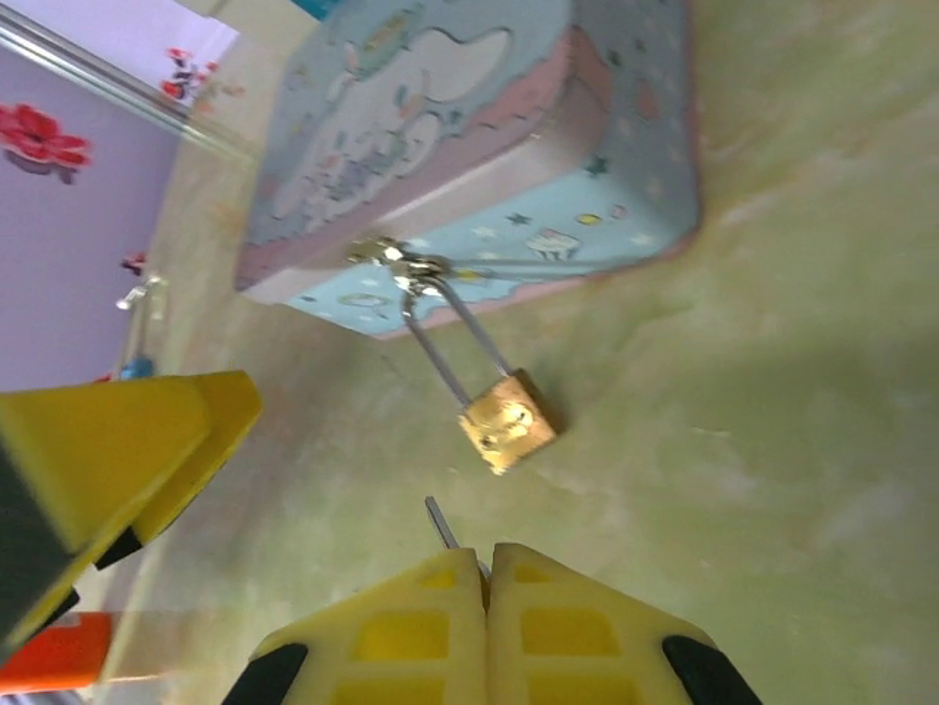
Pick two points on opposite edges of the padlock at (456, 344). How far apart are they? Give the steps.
Real size: about 7.4 cm
Opposite edges: (413, 278), (529, 453)
Size in pixels = sqrt((529 - 413)^2 + (453 - 278)^2) = 210 px
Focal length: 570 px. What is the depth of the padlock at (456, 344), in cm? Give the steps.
Depth = focal length * real size / size in pixels = 570 * 7.4 / 210 = 20.1 cm
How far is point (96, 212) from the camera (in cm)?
75.1
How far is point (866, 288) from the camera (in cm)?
14.1
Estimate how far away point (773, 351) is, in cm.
15.3
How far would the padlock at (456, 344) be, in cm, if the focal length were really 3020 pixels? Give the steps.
Depth = focal length * real size / size in pixels = 3020 * 7.4 / 210 = 106.4 cm
